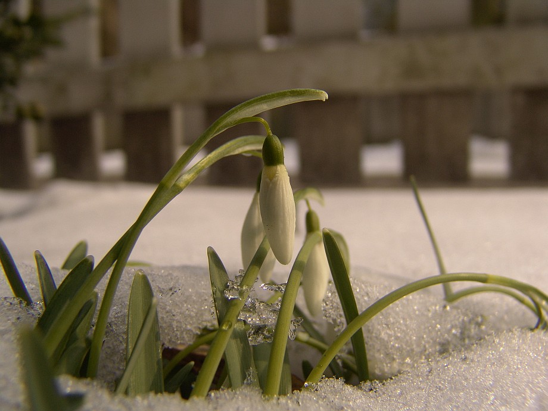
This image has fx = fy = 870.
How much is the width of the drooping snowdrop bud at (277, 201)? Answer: About 0.006 meters
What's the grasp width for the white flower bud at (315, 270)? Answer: About 0.006 meters
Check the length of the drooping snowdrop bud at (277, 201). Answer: About 0.024 meters
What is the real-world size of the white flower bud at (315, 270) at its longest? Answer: About 0.023 meters
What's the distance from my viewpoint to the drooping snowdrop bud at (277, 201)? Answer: About 0.161 meters
